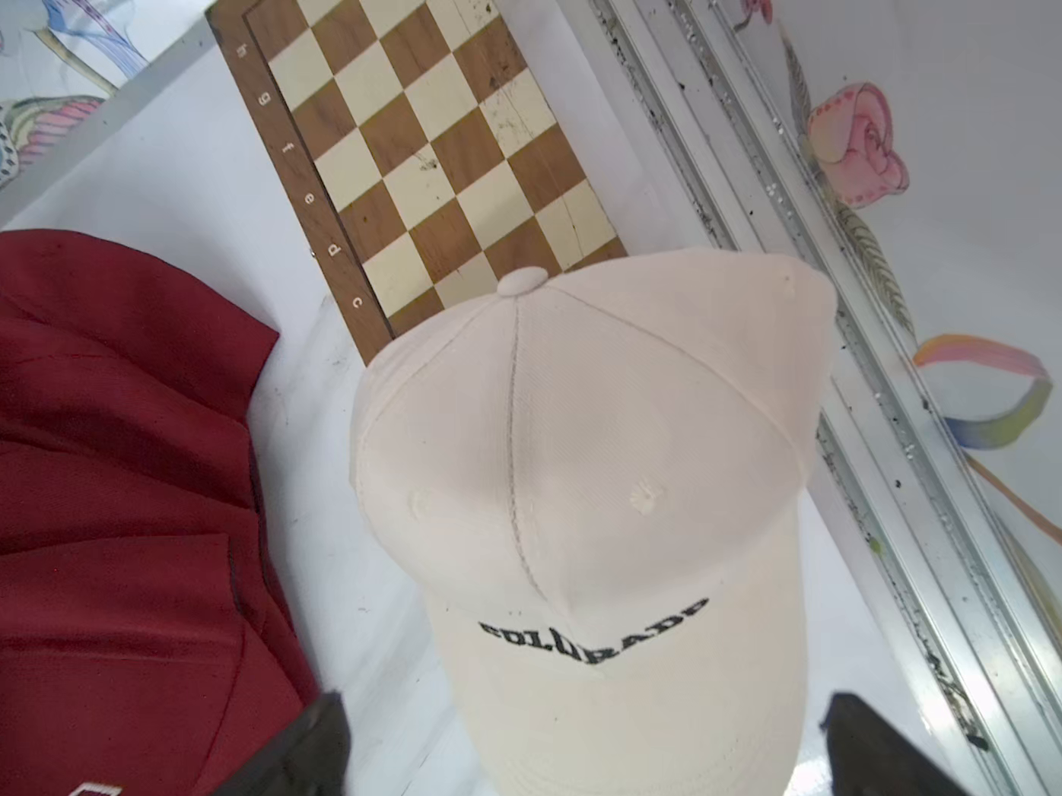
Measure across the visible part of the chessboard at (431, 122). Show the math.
Real span ≈ 12.2 cm
Opposite edges: (285, 188), (533, 76)
Span in the image = √((533 − 285)² + (188 − 76)²) = 272 px
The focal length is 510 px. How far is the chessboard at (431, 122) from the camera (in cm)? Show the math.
Depth = focal length × real span ÷ span in the image = 510 × 12.2 ÷ 272 = 22.9 cm
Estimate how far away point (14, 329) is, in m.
0.208
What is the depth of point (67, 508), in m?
0.193
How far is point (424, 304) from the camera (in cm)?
21.8
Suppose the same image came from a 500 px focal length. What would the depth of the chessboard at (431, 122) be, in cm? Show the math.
Depth = focal length × real span ÷ span in the image = 500 × 12.2 ÷ 272 = 22.4 cm
